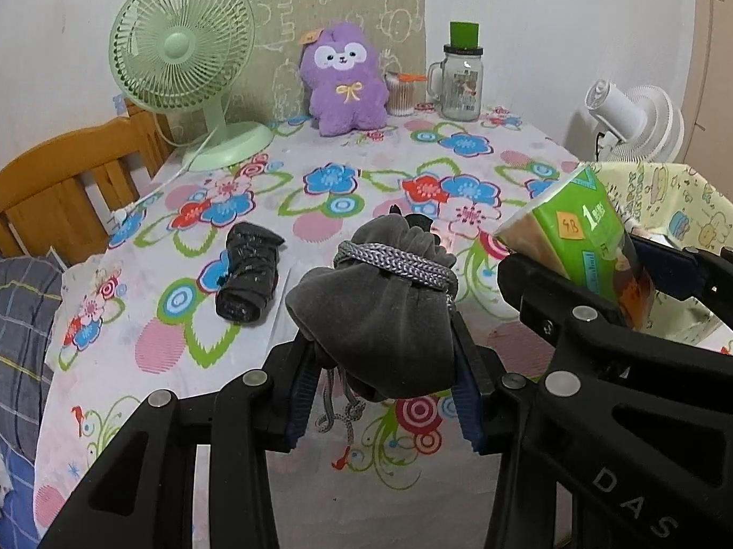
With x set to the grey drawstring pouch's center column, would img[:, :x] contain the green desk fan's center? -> yes
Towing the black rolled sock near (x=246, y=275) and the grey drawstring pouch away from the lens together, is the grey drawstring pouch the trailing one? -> yes
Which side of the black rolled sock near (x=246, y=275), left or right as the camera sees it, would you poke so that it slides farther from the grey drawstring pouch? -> right
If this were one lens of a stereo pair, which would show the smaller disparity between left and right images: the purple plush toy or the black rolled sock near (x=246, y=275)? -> the purple plush toy
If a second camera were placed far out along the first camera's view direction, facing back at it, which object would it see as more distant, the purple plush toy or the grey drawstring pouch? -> the grey drawstring pouch
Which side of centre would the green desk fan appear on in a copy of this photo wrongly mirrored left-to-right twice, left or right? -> left
